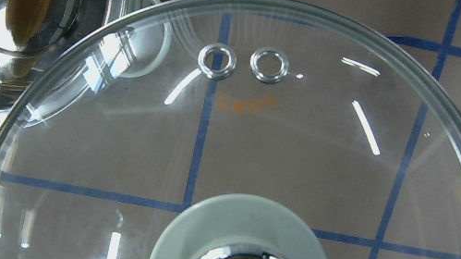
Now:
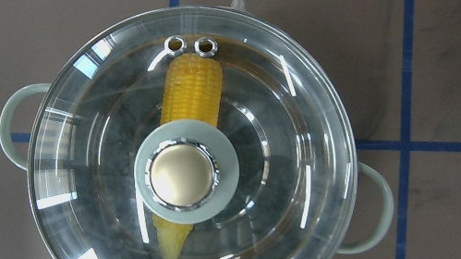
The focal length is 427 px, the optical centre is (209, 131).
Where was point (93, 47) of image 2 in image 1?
out of view
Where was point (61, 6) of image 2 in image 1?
out of view
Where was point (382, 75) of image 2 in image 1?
out of view
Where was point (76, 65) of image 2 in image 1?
out of view
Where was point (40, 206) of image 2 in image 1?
out of view
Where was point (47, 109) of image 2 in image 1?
out of view
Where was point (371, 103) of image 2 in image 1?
out of view
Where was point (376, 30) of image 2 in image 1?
out of view
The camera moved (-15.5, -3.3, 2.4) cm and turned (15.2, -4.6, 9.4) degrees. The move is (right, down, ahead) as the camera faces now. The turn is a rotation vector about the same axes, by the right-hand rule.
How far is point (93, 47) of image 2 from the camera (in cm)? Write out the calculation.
Match in image 1: out of view, so can't triangulate
Depth ≈ 30.8 cm
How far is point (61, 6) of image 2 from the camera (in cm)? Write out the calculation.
Match in image 1: out of view, so can't triangulate
Depth ≈ 45.0 cm
